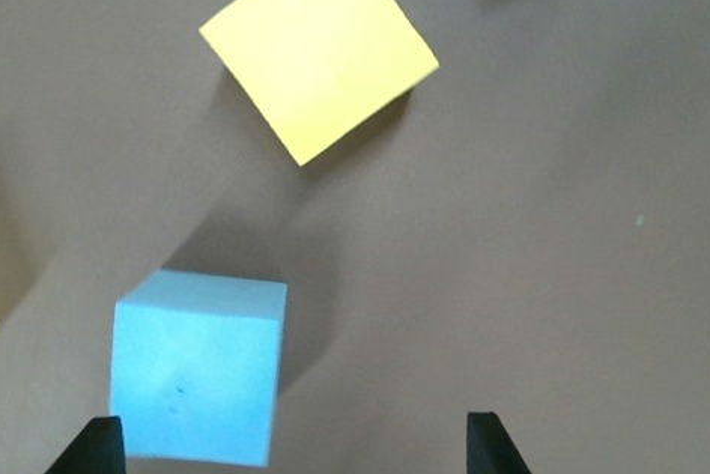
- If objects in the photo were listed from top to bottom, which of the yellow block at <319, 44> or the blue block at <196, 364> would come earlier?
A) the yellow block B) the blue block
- A
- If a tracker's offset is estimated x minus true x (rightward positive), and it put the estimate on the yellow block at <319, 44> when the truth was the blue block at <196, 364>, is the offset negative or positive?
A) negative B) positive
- B
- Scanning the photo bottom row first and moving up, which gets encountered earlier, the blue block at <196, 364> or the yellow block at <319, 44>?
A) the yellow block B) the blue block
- B
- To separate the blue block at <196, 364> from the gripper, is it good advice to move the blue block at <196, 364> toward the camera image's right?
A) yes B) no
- B
